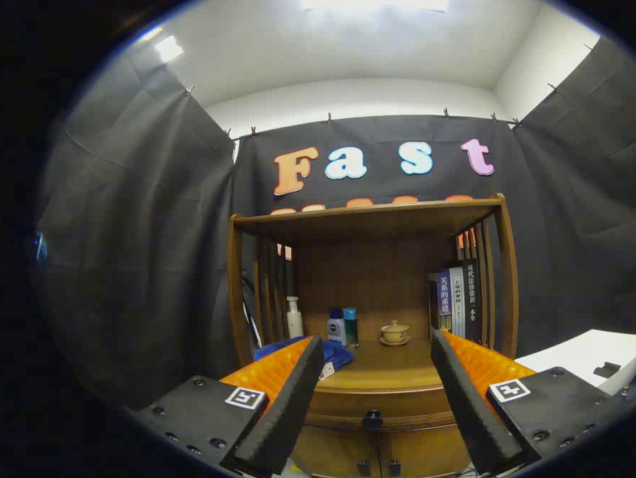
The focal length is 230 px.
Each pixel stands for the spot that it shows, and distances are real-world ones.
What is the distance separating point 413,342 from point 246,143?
1.66 m

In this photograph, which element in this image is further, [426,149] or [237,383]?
[426,149]

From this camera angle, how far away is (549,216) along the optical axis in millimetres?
935

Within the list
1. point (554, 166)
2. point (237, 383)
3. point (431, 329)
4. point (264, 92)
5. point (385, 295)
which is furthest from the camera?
point (264, 92)

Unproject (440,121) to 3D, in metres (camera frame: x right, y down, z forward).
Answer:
(0.785, -0.955, 1.267)

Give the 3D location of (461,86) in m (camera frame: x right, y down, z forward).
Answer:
(1.301, -1.823, 1.537)

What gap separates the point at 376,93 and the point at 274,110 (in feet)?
2.98

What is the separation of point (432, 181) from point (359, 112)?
91.9 cm

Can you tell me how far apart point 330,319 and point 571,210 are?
1.55m

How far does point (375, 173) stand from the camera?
1232mm

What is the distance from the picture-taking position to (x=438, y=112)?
1.45m

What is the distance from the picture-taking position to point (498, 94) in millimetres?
1446

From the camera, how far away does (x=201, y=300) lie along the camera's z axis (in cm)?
108.4

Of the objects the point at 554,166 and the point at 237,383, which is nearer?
the point at 237,383

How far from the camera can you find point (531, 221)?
969 mm

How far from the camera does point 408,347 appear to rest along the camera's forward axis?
0.59 m

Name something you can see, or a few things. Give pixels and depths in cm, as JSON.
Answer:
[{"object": "drawer", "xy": [380, 404], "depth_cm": 34.9}, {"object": "countertop", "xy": [390, 373], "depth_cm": 43.5}, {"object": "teacup", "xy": [395, 332], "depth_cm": 61.8}]

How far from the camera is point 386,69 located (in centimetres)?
165.6
